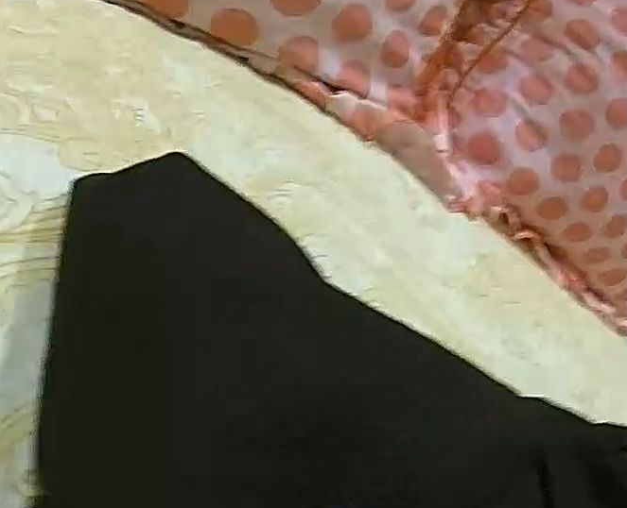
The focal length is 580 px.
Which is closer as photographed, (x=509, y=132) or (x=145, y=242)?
(x=145, y=242)

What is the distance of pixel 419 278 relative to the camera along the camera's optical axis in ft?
1.002

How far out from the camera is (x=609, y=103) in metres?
0.439

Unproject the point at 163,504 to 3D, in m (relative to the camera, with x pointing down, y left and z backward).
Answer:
(0.052, 0.031, -0.110)

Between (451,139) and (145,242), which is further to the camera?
(451,139)

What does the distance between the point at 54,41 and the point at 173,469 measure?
0.205 m

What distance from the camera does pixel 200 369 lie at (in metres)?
0.136

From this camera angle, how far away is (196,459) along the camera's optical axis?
0.395ft

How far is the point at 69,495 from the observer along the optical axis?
0.339 feet

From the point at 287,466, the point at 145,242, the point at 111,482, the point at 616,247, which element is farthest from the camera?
the point at 616,247

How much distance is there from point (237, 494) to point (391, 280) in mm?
175

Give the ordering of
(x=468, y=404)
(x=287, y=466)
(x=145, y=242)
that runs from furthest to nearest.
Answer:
1. (x=468, y=404)
2. (x=145, y=242)
3. (x=287, y=466)

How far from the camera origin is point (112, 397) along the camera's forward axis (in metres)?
0.122

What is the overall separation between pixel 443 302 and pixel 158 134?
168 millimetres

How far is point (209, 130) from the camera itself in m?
0.262

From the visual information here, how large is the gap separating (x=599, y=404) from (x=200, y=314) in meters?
0.368

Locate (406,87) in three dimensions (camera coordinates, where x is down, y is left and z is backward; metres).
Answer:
(-0.120, -0.069, -0.402)

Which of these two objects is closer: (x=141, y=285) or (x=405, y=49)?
(x=141, y=285)

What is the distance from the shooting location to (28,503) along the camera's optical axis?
0.103 meters

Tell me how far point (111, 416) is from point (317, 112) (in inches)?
10.93

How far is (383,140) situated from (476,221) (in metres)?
0.102

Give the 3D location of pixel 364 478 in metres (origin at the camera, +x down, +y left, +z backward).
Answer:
(0.057, -0.015, -0.143)

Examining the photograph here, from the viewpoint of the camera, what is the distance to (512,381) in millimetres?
308
